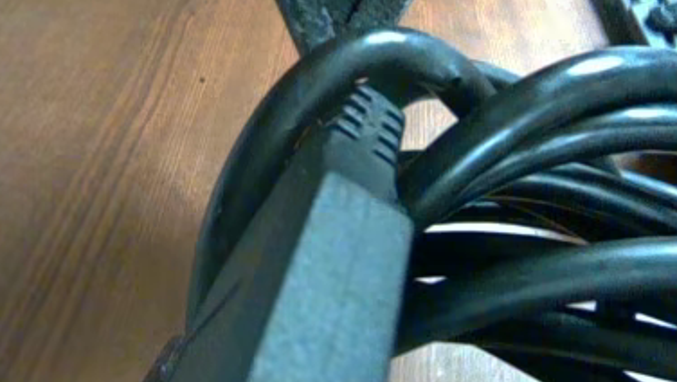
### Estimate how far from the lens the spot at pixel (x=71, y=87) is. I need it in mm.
378 millimeters

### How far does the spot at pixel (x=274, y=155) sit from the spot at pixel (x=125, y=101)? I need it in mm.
321 millimeters

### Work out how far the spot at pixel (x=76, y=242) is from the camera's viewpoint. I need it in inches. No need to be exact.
12 inches

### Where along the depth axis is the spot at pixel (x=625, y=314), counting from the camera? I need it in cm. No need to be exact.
10 centimeters

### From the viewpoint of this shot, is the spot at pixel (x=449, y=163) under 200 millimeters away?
yep

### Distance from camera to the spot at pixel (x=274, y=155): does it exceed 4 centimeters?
yep

